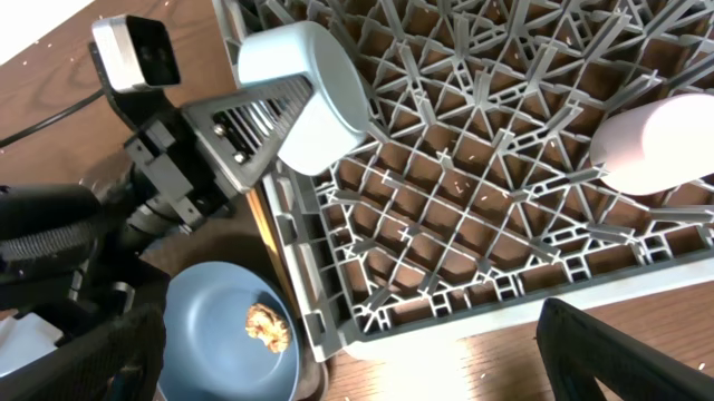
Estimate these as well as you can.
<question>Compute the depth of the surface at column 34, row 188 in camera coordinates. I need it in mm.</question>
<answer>208 mm.</answer>
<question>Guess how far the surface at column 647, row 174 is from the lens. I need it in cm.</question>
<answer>26.6 cm.</answer>
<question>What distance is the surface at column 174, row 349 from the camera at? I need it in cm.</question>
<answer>45.1 cm.</answer>
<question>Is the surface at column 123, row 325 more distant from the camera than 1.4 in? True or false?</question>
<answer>True.</answer>
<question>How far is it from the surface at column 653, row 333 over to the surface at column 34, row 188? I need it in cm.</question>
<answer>49.8 cm.</answer>
